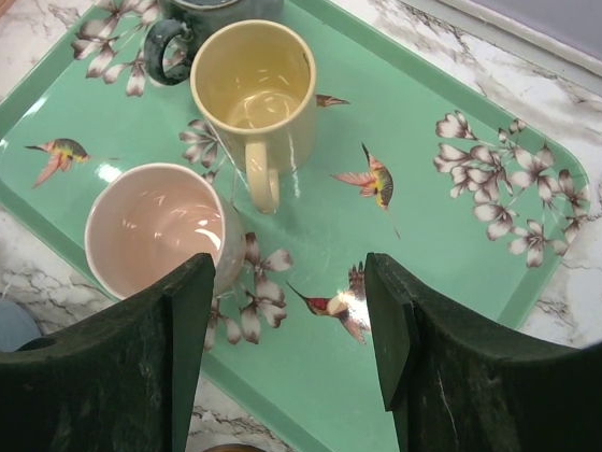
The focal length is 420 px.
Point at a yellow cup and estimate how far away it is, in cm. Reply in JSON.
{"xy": [253, 82], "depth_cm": 34.1}
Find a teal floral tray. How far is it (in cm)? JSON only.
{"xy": [425, 174], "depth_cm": 35.1}
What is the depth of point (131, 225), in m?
0.295
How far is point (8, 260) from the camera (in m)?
0.347
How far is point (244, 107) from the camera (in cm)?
35.7
